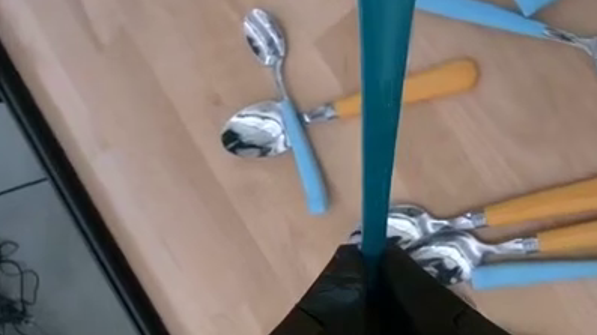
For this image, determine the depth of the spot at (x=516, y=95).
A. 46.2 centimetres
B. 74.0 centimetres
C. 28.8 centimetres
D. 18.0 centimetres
C
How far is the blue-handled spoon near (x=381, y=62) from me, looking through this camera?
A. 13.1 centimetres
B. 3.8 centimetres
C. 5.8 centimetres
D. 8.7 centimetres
D
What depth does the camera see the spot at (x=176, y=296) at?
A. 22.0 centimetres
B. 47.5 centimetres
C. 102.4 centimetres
B
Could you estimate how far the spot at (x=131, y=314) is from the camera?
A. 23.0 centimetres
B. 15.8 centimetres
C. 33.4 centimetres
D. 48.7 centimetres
D
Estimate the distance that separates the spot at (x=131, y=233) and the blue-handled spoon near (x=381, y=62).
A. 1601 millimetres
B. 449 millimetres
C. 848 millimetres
B
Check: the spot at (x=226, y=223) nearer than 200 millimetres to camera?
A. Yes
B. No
B
